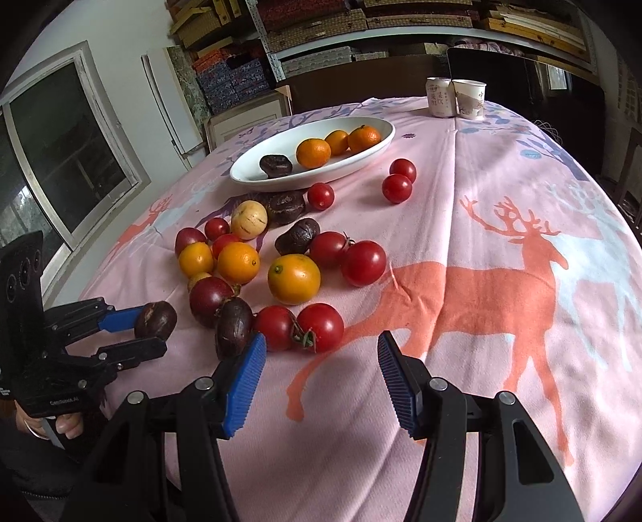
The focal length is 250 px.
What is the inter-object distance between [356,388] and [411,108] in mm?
616

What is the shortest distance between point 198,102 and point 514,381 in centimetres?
197.6

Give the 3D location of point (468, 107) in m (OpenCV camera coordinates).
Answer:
(0.296, -0.340, 0.355)

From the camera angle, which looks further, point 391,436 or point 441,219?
point 441,219

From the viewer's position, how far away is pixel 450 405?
62 mm

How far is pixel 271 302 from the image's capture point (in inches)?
7.37

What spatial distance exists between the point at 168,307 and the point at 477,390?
20.9 cm

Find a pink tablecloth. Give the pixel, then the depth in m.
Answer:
(462, 209), 0.201 m

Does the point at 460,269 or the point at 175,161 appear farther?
the point at 175,161

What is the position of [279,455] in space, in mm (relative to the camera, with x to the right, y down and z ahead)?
(-23, 94, 102)

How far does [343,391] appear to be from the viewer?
0.123 metres

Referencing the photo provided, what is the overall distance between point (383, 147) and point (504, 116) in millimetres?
375

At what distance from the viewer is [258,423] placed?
118mm

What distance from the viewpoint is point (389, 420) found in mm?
105

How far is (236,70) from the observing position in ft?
3.633

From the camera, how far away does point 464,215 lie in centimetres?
19.5

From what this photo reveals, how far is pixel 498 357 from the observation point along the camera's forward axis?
0.356 feet

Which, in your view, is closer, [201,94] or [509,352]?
[509,352]
